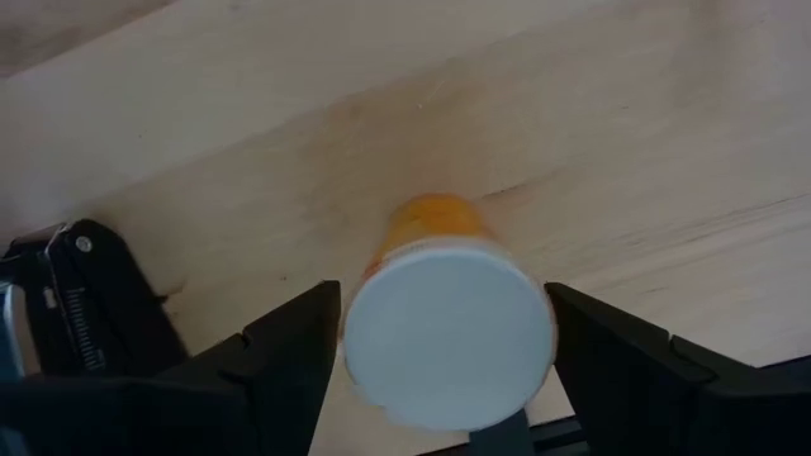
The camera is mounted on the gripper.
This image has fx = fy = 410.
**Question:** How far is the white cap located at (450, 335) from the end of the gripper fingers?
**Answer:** 1.3in away.

